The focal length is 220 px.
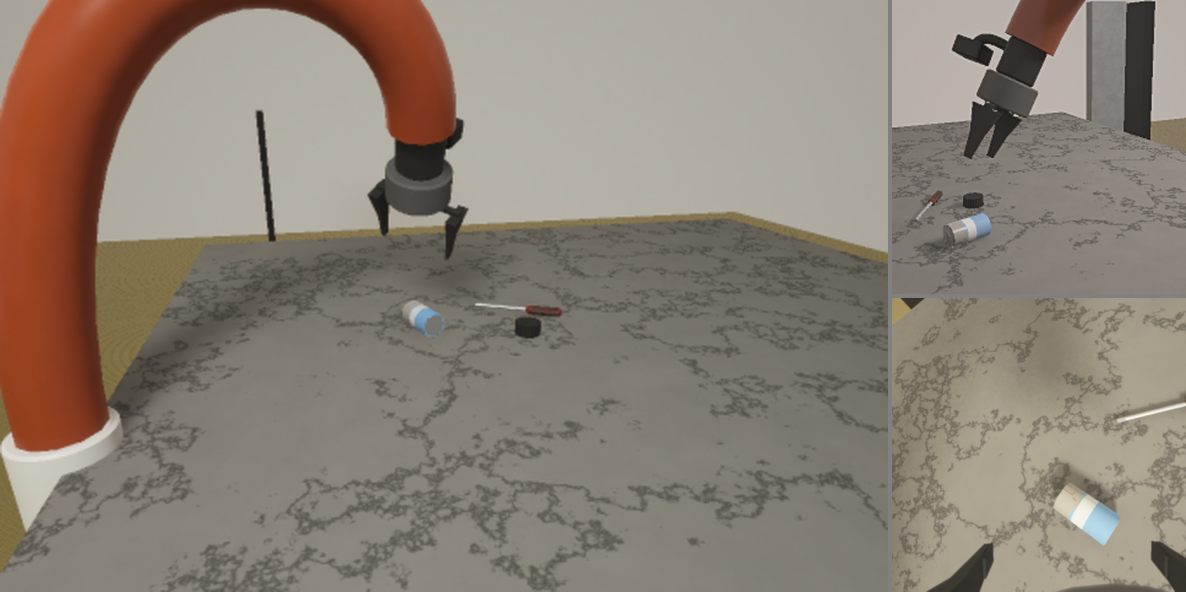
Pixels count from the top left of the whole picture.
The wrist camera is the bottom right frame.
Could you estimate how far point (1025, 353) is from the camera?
34.0 centimetres

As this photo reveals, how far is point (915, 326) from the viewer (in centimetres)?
45.6

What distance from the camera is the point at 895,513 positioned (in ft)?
1.039

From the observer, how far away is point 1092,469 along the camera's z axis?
0.251 meters

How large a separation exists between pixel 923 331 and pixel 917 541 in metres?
0.393

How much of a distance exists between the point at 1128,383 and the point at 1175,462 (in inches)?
4.43

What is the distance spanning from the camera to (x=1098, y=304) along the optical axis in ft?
1.077

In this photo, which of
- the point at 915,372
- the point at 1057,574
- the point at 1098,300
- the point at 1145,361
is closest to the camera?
the point at 1057,574

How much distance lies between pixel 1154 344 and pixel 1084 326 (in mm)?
104

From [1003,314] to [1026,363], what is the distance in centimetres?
12.6

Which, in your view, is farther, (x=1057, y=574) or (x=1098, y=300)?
(x=1098, y=300)

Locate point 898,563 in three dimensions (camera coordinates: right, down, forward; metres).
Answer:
(-0.184, 0.156, 0.289)

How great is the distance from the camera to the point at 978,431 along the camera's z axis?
319mm

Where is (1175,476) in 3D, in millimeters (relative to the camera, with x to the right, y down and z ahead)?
(144, 34, 222)

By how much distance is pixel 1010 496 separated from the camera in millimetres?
271

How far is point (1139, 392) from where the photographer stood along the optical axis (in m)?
0.264

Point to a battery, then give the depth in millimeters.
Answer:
(1087,513), 207 millimeters
